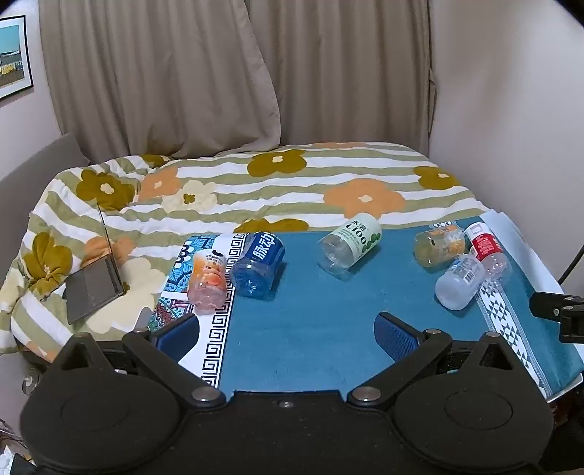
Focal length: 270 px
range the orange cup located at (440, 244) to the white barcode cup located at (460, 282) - 8.8 centimetres
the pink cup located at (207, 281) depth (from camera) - 37.2 centimetres
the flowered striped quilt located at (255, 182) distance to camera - 110.4 centimetres
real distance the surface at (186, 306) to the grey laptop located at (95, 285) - 54.2 centimetres
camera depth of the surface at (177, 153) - 153.4 centimetres
